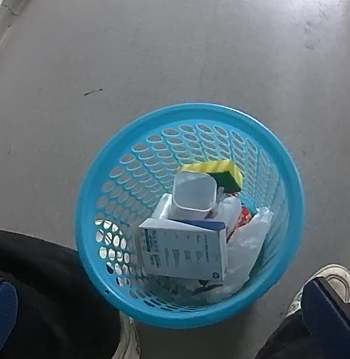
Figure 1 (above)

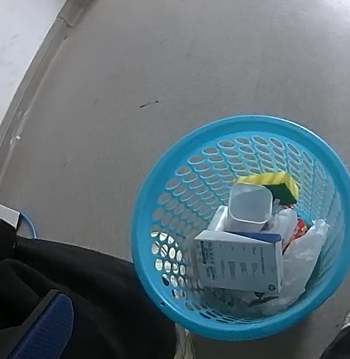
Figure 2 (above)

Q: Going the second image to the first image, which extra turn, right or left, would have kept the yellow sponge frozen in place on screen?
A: Left
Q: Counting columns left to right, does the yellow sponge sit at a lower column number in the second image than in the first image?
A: No
